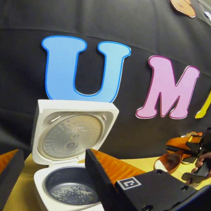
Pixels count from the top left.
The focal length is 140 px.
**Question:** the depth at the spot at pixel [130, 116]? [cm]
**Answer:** 57.3 cm

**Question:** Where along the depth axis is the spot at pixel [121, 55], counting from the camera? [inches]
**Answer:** 18.3 in

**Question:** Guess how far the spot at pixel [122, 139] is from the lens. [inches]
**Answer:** 24.6 in

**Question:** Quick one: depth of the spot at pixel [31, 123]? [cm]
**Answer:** 51.1 cm

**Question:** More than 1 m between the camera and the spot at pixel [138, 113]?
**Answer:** nope

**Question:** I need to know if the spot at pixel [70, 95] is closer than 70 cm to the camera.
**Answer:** yep

